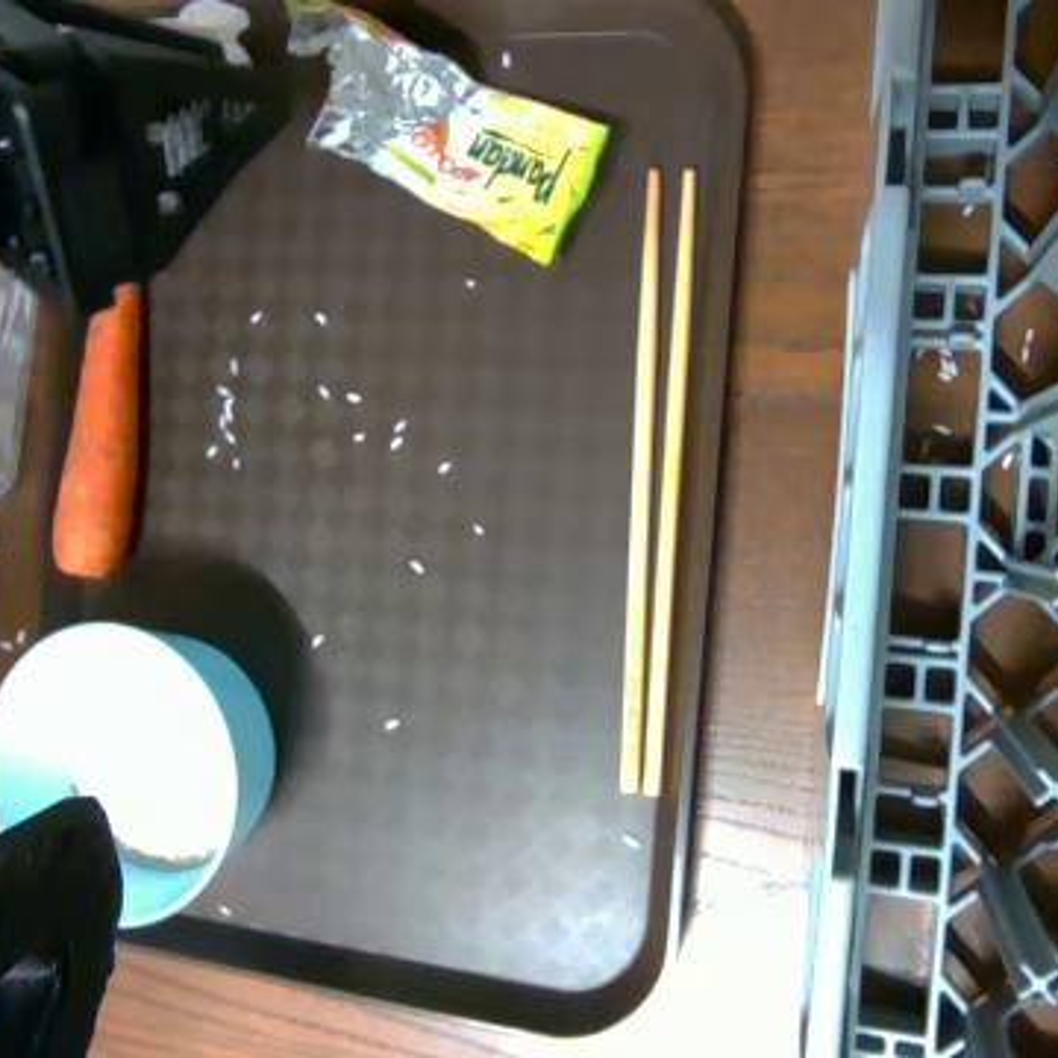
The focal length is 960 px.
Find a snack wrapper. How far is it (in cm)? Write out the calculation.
Location: (480, 148)
Endpoints: (397, 183), (454, 64)
Apparent span = sqrt((454 - 397)^2 + (183 - 64)^2) = 132 px
Actual span ≈ 5.3 cm
Depth = focal length * actual span / apparent span = 960 * 5.3 / 132 = 38.5 cm
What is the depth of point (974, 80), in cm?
33.6
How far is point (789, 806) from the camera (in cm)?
36.0
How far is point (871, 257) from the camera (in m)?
0.26
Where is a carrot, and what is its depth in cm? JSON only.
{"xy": [107, 427], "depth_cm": 40.6}
